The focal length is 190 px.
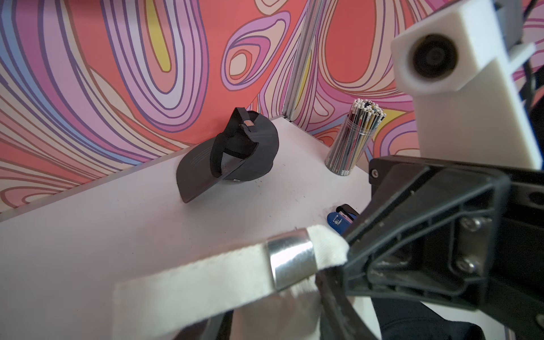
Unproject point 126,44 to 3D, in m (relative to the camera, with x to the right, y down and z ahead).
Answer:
(-0.260, -0.202, 0.336)

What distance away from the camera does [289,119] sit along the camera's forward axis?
0.796 metres

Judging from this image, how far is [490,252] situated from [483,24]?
0.097 meters

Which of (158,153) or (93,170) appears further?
(158,153)

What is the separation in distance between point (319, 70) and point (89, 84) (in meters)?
0.616

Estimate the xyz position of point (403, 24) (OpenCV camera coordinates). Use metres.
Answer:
(0.330, -0.338, 0.481)

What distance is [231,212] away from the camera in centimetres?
40.1

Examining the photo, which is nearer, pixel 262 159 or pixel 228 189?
pixel 262 159

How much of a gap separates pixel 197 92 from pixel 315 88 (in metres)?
0.421

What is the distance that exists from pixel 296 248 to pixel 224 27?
0.516 meters

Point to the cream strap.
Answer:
[191, 282]

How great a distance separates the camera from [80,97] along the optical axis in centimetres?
32.6

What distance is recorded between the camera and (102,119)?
0.364 metres

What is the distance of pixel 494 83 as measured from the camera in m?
0.087

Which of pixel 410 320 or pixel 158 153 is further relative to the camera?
pixel 158 153

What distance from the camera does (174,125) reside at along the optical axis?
48.0 centimetres

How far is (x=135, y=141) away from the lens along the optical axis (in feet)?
1.408

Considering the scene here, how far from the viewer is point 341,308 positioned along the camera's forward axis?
64mm
